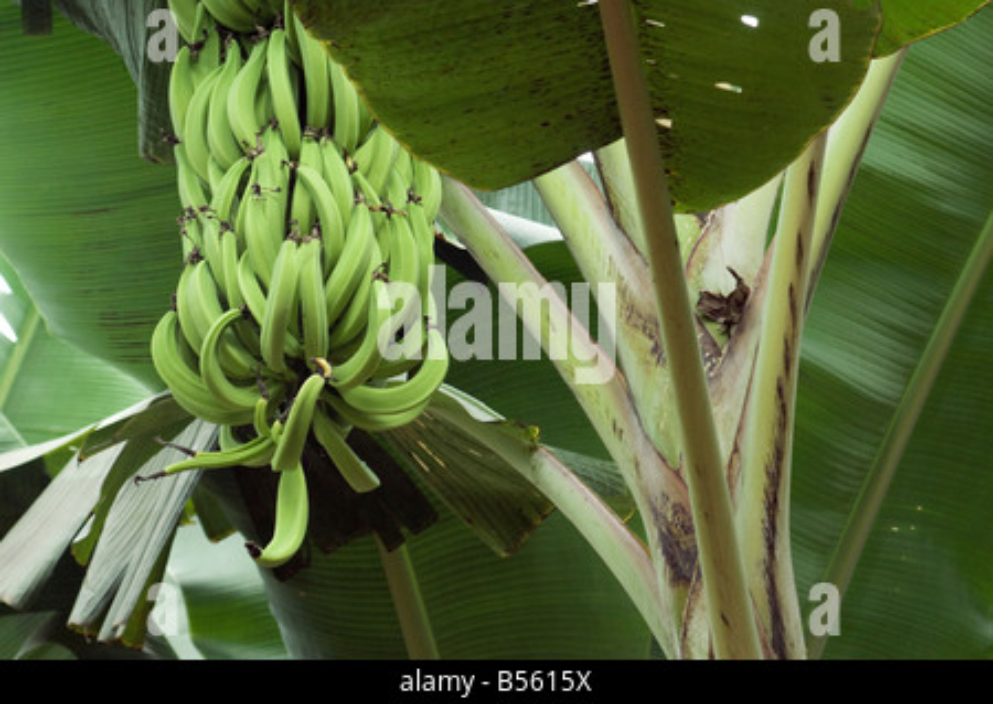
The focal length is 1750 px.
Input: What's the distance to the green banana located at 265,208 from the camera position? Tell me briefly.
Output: The green banana located at 265,208 sits 1.95 meters from the camera.
